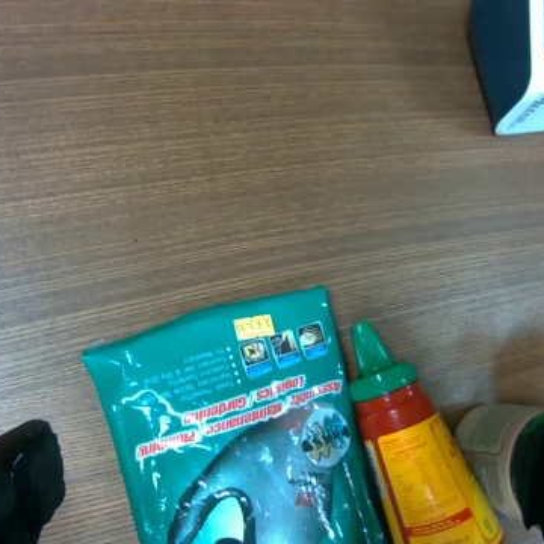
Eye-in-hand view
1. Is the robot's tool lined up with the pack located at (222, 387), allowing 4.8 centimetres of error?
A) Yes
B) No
B
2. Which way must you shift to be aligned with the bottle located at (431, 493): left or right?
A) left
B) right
B
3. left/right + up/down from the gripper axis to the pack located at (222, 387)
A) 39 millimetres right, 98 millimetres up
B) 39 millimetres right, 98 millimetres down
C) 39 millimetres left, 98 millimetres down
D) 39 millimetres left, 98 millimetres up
C
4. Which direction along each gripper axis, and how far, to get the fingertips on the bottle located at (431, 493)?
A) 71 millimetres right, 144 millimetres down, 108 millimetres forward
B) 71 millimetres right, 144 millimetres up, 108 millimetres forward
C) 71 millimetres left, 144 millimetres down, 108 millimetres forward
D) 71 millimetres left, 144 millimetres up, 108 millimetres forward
A
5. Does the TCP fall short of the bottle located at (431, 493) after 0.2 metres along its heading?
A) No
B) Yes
A
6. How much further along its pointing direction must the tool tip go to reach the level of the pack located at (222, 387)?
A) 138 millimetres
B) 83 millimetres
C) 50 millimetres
A
